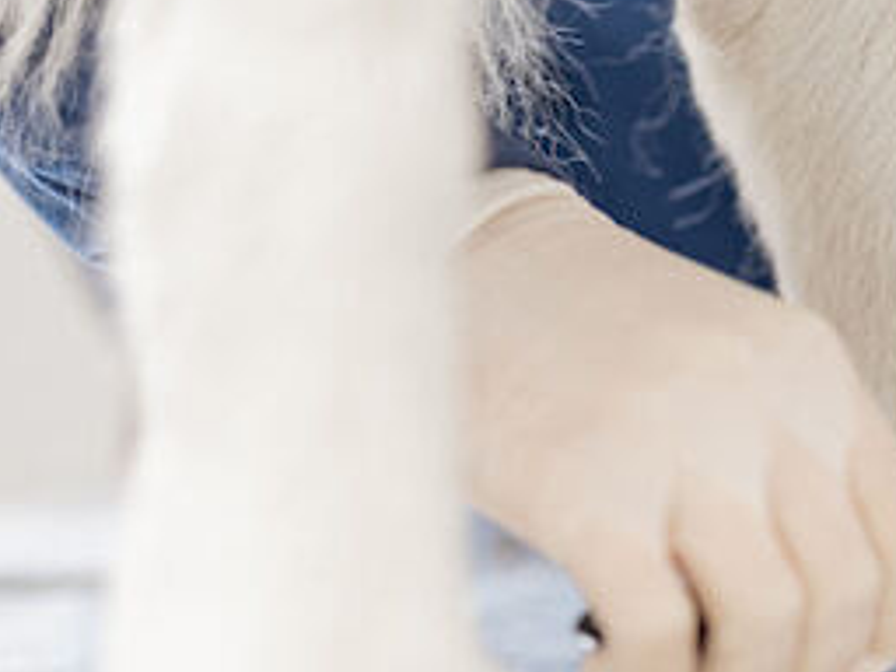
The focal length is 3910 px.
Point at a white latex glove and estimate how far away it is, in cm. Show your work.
Location: (687, 460)
Endpoints: (477, 222), (869, 670)
Span in the image = √((869 − 477)² + (670 − 222)²) = 595 px
Physical span ≈ 11.2 cm
Distance from the camera = focal length × physical span ÷ span in the image = 3910 × 11.2 ÷ 595 = 73.6 cm
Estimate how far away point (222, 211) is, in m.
0.555
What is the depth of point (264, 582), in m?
0.546
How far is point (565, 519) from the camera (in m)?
0.723
